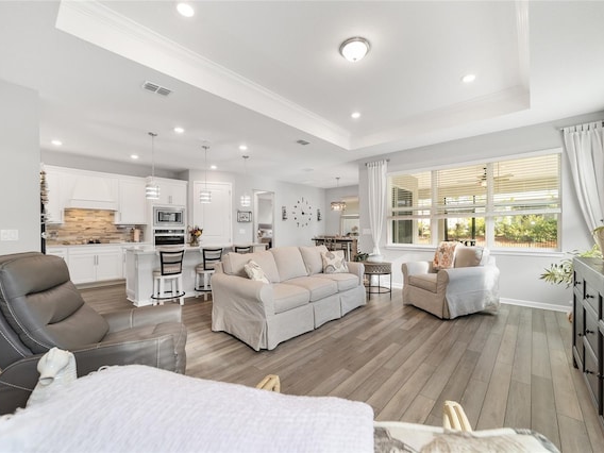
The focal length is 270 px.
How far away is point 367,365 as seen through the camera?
2.36m

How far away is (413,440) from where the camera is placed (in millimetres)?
485

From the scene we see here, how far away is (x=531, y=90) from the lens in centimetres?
289

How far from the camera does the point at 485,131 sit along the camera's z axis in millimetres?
4072

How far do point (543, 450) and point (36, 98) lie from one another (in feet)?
15.1

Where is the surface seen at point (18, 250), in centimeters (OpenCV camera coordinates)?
(-295, 25, 295)

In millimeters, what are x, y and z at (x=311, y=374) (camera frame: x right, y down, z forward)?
(83, 1230, 2225)

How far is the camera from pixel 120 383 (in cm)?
56

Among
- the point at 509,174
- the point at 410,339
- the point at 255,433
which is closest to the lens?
the point at 255,433

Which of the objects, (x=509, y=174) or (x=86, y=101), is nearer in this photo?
(x=86, y=101)

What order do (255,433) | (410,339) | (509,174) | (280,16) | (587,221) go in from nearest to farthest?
(255,433) → (280,16) → (410,339) → (587,221) → (509,174)

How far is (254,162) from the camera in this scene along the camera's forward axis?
611cm

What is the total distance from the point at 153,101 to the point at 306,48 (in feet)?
6.36

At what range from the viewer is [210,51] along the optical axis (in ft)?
9.00

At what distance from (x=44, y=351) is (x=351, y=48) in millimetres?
3094

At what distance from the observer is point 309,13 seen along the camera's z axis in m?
2.20

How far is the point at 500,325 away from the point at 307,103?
3.82m

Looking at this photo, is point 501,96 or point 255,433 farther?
point 501,96

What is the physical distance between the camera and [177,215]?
6785 mm

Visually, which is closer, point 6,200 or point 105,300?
point 6,200

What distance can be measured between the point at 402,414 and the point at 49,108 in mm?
5085

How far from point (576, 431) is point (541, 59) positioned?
288 centimetres

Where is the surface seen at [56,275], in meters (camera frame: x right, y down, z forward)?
(-1.60, 0.32, 1.84)
